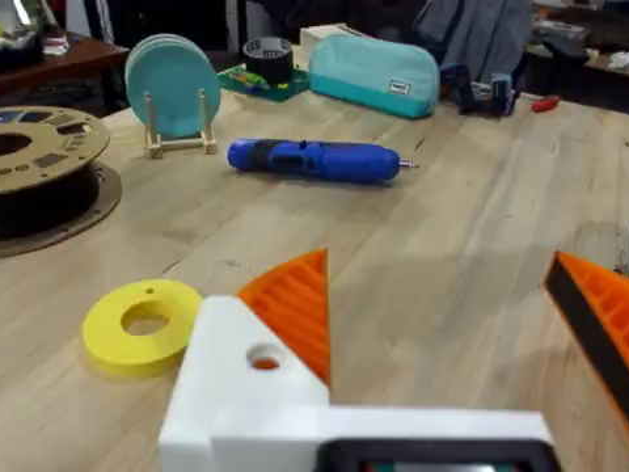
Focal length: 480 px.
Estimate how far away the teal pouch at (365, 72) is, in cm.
82.1
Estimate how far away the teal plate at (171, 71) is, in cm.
59.0
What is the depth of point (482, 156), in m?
0.66
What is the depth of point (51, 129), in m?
0.50
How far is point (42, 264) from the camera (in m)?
0.43
